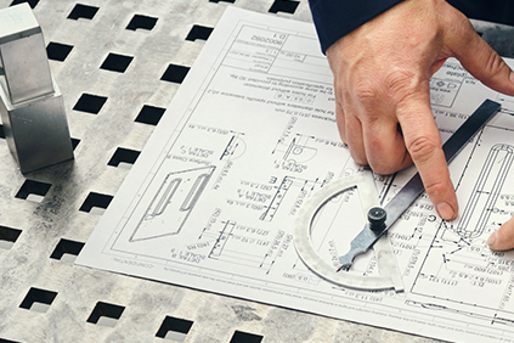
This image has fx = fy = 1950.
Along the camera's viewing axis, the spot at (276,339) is four feet out.
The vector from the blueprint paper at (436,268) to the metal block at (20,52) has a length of one foot.
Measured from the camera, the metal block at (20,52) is four feet away.
